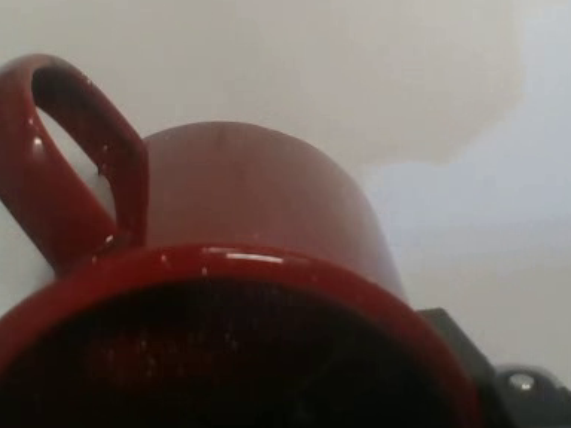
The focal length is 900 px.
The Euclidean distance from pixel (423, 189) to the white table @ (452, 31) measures 0.048 metres.
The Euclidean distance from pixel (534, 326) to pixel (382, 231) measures 0.054 metres.
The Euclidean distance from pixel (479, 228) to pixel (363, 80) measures 0.057 metres.
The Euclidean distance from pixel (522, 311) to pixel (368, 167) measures 0.064 metres.
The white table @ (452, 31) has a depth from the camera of 0.272 metres.
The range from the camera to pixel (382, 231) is 0.276 metres.
